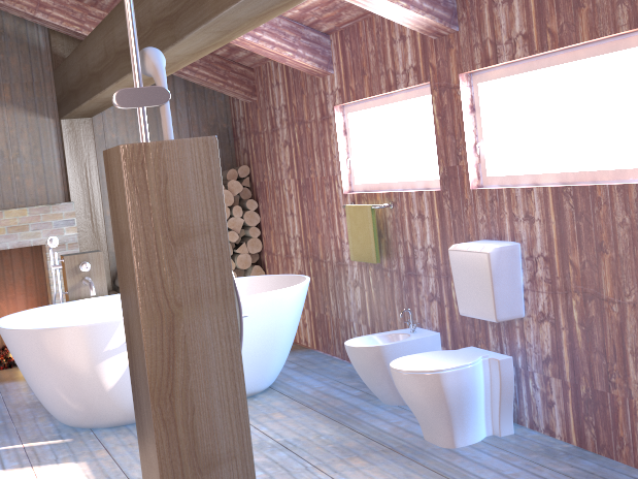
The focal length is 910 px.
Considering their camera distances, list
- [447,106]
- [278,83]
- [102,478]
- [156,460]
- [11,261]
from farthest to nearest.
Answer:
[11,261], [278,83], [447,106], [102,478], [156,460]

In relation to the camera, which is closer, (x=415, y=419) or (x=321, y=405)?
(x=415, y=419)

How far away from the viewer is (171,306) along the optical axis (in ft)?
7.65

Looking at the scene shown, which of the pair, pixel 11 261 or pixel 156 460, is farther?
pixel 11 261

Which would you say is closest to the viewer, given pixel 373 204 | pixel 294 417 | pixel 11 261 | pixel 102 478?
pixel 102 478

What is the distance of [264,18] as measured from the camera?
362cm

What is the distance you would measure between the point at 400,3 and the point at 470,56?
17.0 inches

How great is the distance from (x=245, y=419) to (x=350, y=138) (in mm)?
3815

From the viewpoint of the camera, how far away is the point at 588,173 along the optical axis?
3.94 metres

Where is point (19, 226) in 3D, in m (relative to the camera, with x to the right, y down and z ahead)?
(-2.39, -0.10, 7.18)

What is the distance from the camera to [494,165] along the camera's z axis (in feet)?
15.5

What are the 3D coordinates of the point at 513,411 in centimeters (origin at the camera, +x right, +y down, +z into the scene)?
(96, 85, 460)

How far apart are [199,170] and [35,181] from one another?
5472mm

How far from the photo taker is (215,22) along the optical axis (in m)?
3.59

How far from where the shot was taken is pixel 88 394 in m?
5.08

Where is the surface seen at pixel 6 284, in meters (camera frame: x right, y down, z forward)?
(-2.94, 0.42, 8.46)

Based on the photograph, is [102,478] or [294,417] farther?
[294,417]

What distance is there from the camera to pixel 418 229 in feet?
17.1

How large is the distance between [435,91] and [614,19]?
1384mm

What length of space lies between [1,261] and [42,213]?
4.83 ft

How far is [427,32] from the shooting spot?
4713 mm

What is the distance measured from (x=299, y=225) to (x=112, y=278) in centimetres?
184

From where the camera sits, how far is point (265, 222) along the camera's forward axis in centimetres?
761
